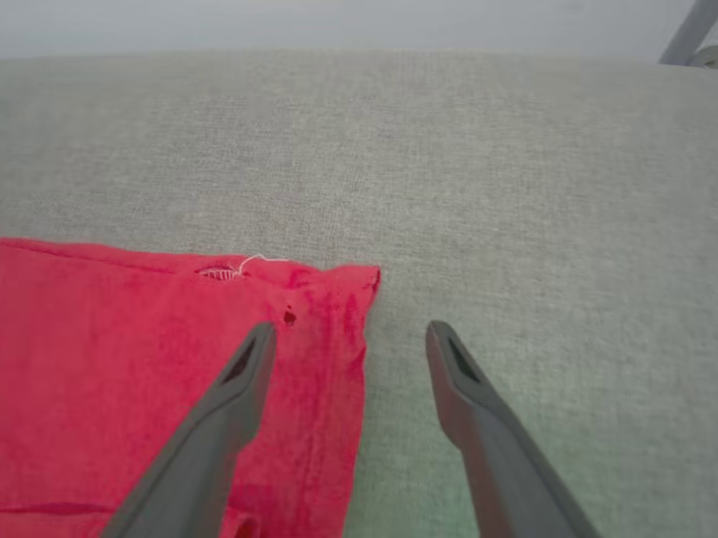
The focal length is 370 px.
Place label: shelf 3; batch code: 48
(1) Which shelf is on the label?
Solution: The label says shelf 3.
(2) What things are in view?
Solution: Red fabric, grey surface, gripper fingers.
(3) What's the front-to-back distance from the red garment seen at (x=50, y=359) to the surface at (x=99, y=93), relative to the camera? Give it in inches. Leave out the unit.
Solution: 3.7
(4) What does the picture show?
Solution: A red piece of fabric with white stitching near its edge lies on a grey surface, with two dark gripper fingers in front.
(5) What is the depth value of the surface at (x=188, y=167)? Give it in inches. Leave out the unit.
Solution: 8.1
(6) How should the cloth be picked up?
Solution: Gently pinch an edge.
